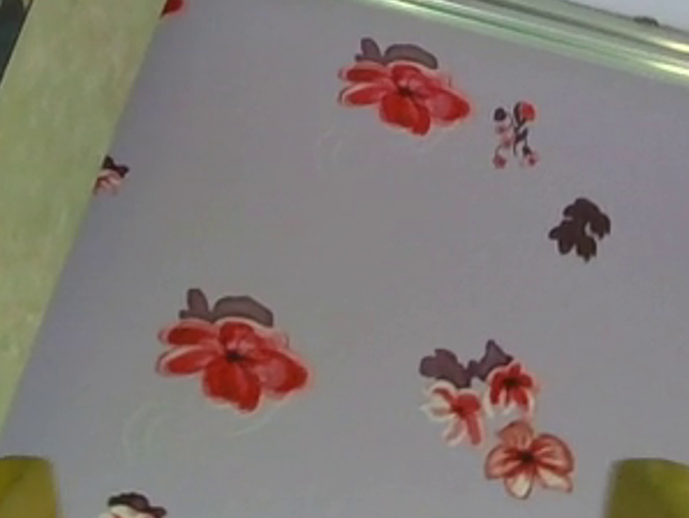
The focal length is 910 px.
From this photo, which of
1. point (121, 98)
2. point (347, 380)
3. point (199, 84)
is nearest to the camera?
point (121, 98)

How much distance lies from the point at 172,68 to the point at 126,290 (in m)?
0.20

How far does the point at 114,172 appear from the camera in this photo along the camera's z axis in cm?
75.2

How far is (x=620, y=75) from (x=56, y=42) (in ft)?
1.76

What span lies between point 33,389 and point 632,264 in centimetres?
49.7

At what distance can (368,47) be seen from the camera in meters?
0.81

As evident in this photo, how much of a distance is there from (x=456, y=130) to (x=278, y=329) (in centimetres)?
23.7

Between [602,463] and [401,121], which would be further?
[401,121]

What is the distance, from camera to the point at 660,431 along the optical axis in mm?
746

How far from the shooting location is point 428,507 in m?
0.71

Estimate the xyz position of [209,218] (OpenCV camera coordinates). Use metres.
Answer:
(-0.112, -0.034, 0.751)

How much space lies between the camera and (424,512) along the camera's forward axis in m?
0.71

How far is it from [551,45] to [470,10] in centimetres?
8.2

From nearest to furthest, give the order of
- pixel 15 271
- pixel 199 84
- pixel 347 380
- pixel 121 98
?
pixel 15 271, pixel 121 98, pixel 347 380, pixel 199 84

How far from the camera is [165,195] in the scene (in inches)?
29.62

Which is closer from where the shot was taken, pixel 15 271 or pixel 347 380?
pixel 15 271

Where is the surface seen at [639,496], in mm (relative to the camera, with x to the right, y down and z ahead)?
(28, 22, 89)

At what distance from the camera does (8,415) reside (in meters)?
0.63

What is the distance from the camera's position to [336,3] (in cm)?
82.3

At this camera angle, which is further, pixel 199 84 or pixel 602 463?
pixel 199 84

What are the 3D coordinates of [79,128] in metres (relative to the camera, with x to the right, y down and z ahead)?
(-0.178, -0.088, 0.600)

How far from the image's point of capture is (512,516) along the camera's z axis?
71.4 centimetres

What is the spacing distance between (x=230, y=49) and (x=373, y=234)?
21.1 cm
